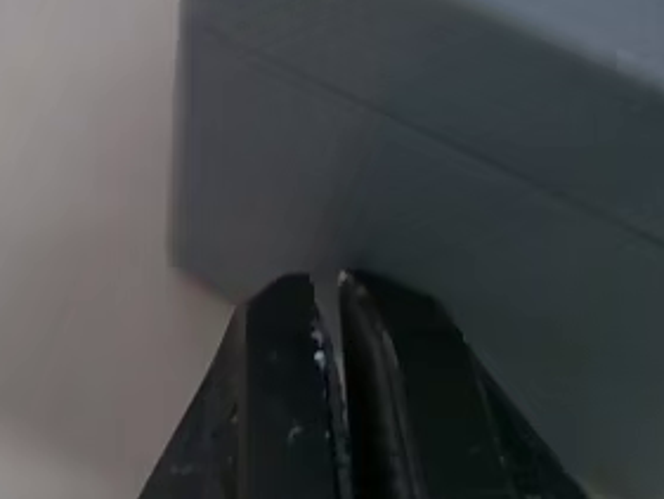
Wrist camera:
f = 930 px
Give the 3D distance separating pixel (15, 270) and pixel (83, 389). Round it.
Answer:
2 cm
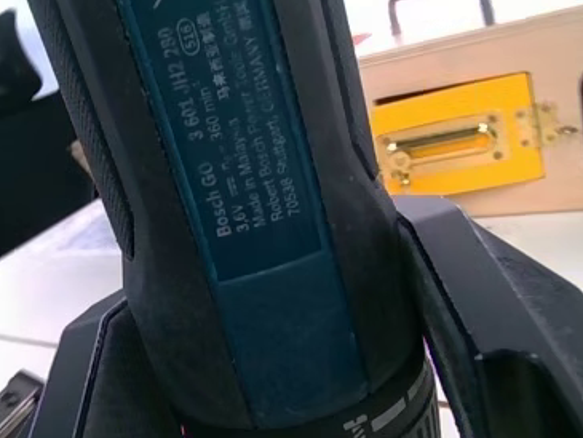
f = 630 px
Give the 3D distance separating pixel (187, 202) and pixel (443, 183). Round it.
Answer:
36 cm
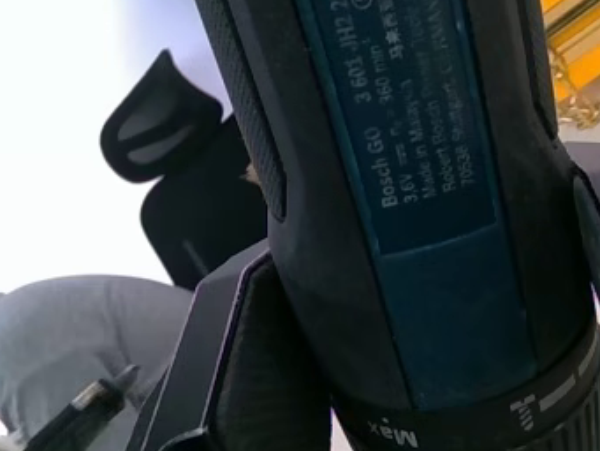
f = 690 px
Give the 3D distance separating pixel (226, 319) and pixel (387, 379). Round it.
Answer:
2 cm
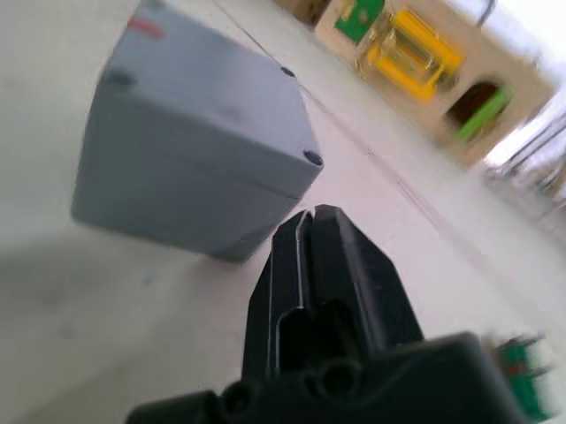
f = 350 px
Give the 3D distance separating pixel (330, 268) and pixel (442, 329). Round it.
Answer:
15 cm
